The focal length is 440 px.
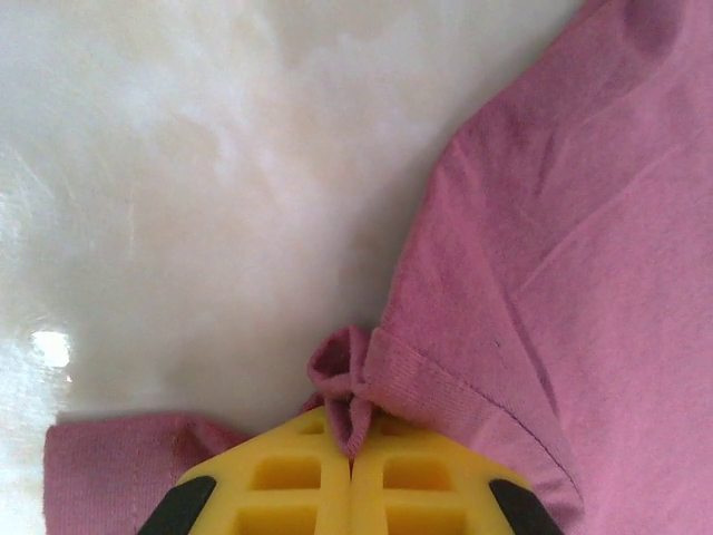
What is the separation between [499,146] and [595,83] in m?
0.025

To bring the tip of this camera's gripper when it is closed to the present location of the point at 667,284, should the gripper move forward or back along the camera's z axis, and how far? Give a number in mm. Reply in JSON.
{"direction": "forward", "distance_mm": 19}

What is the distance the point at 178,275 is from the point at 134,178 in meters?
0.018

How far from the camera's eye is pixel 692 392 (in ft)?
0.409

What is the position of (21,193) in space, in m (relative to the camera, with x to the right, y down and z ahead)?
(-0.053, -0.012, 0.070)

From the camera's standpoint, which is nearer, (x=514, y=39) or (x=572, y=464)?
(x=514, y=39)

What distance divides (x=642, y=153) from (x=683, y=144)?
0.037 ft

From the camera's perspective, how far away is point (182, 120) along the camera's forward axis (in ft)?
0.242

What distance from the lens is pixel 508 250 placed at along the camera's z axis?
0.315ft

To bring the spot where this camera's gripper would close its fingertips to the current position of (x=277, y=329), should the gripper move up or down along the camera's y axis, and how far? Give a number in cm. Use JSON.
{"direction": "up", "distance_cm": 2.3}

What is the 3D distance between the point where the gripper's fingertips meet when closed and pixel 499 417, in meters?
0.034

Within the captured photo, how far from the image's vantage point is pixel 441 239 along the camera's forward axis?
0.293 ft

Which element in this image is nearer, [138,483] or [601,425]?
[138,483]

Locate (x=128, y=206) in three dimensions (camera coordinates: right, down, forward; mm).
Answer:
(-38, -11, 75)

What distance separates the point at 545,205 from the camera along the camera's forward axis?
9.6 centimetres

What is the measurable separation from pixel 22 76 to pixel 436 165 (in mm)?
71

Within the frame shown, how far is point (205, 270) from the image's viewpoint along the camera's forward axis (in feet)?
0.266

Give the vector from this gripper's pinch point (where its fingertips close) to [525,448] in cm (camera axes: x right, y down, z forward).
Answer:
(4.2, 0.9, 1.1)

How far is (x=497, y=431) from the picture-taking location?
99mm

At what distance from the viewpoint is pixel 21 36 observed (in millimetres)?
65

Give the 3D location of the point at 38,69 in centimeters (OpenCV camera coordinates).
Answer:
(-4.7, -3.1, 6.6)

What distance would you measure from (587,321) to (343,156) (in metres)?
0.074

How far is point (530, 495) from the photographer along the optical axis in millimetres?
60

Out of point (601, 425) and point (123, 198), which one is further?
point (601, 425)

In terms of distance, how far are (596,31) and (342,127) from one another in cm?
5.7
